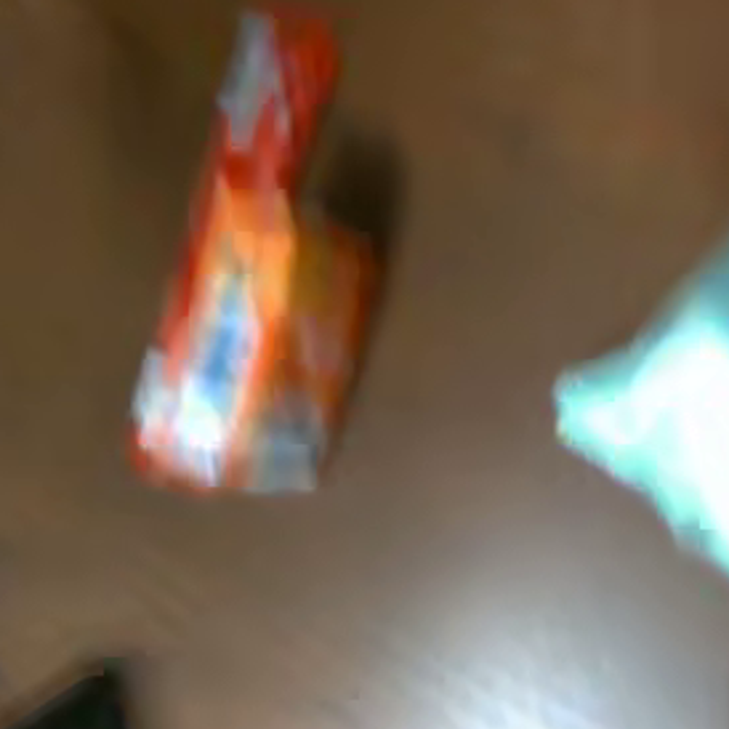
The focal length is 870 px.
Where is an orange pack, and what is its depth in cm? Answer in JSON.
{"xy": [259, 336], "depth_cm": 23.1}
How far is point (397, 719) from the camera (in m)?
0.266
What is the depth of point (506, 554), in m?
0.255
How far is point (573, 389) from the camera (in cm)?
24.6
